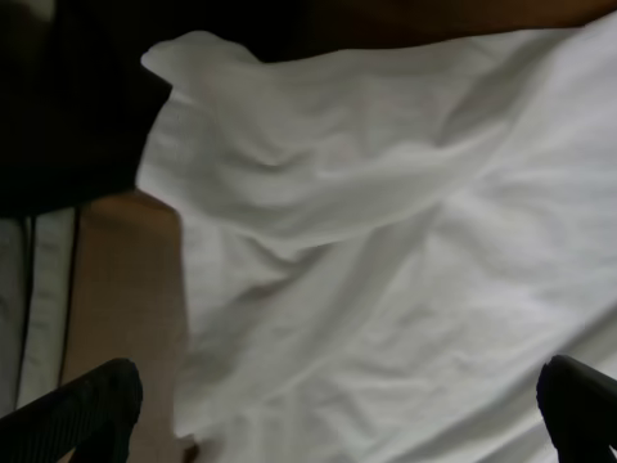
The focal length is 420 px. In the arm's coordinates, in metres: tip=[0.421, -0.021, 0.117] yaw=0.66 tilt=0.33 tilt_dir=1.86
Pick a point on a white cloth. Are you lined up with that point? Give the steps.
White cloth: pixel (459, 203)
Spot straight below the gripper: (310, 259)
Gap right in the image ≈ 0.080 m
Gap up in the image ≈ 0.029 m
Image right, in the arm's axes = (cos(yaw), sin(yaw)) = (cos(0.66), sin(0.66)) = (0.790, 0.613)
Image up, in the arm's axes = (-sin(yaw), cos(yaw)) = (-0.613, 0.790)
Move = gap right × image right + gap up × image up = 0.080 × (0.790, 0.613) + 0.029 × (-0.613, 0.790) = (0.045, 0.072) m
New position = tip + move = (0.421, -0.021) + (0.045, 0.072) = (0.466, 0.051) m
Distance to move = √(0.045² + 0.072²) = 0.085 m
Lined up (within 0.02 m)? 0.085 ≥ 0.02, so no
